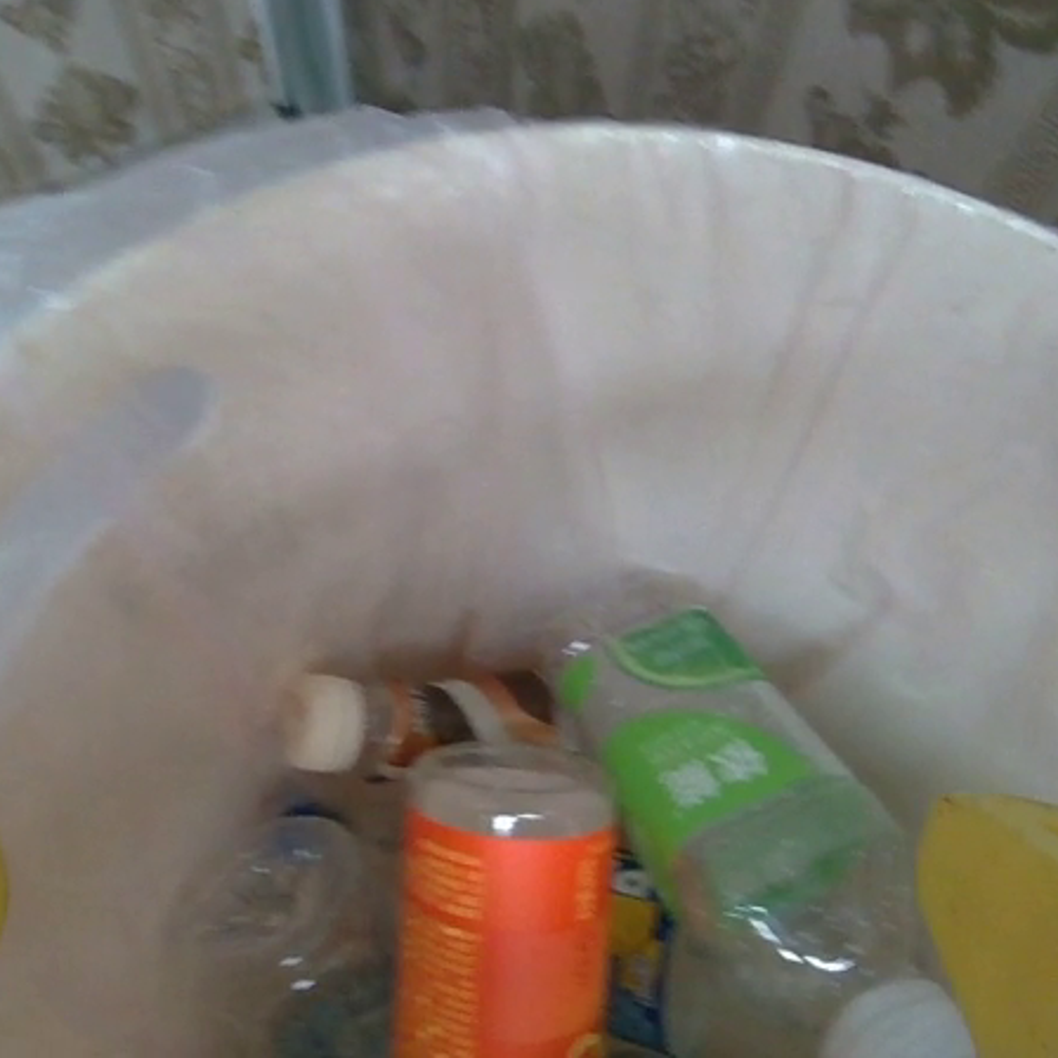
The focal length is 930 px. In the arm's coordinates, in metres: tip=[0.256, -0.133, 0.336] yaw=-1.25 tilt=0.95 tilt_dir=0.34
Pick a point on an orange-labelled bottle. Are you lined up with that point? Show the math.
Orange-labelled bottle: pixel (501, 917)
Where the gripper would land, going straight down: (473, 942)
Offset right in the image ~ 0.007 m
Offset up in the image ~ 0.005 m
Image right, in the arm's axes = (cos(yaw), sin(yaw)) = (cos(-1.25), sin(-1.25)) = (0.315, -0.949)
Image up, in the arm's axes = (-sin(yaw), cos(yaw)) = (0.949, 0.315)
Move = offset right * image right + offset up * image up = 0.007 * (0.315, -0.949) + 0.005 * (0.949, 0.315) = (0.007, -0.005) m
Goal = tip + move = (0.256, -0.133) + (0.007, -0.005) = (0.263, -0.138) m
Length of the move = sqrt(0.007**2 + (-0.005)**2) = 0.009 m
Lined up (within 0.02 m)? 0.009 < 0.02, so yes
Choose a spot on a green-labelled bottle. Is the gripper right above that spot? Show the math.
Green-labelled bottle: pixel (726, 799)
Where the gripper would land, going straight down: (473, 942)
Offset right in the image ~ 0.066 m
Offset up in the image ~ 0.032 m
Image right, in the arm's axes = (cos(yaw), sin(yaw)) = (cos(-1.25), sin(-1.25)) = (0.315, -0.949)
Image up, in the arm's axes = (-sin(yaw), cos(yaw)) = (0.949, 0.315)
Move = offset right * image right + offset up * image up = 0.066 * (0.315, -0.949) + 0.032 * (0.949, 0.315) = (0.051, -0.053) m
Goal = tip + move = (0.256, -0.133) + (0.051, -0.053) = (0.307, -0.186) m
Length of the move = sqrt(0.051**2 + (-0.053)**2) = 0.074 m
Lined up (within 0.02 m)? 0.074 >= 0.02, so no
